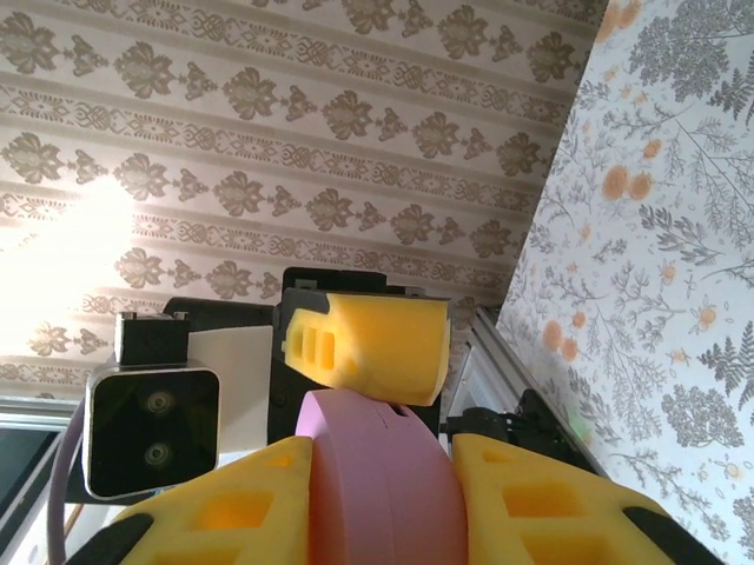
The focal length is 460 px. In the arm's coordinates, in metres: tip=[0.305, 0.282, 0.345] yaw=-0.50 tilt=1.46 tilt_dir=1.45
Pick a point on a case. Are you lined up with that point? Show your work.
Case: pixel (377, 483)
Spot straight below the gripper: right of the picture
Error right in the picture ≈ 0.017 m, ignoring height (the point only appears left of the landing spot because of the viewpoint)
Error up in the picture ≈ -0.010 m
Picture right, in the arm's axes = (cos(yaw), sin(yaw)) = (cos(-0.50), sin(-0.50)) = (0.878, -0.479)
Picture up, in the arm's axes = (-sin(yaw), cos(yaw)) = (0.479, 0.878)
Move = error right · picture right + error up · picture up = 0.017 · (0.878, -0.479) + (-0.010) · (0.479, 0.878) = (0.010, -0.017) m
New position = tip + move = (0.305, 0.282) + (0.010, -0.017) = (0.315, 0.265) m
Distance to move = √(0.010² + (-0.017)²) = 0.01972 m
Lined up (within 0.02 m)? 0.01972 < 0.02, so yes
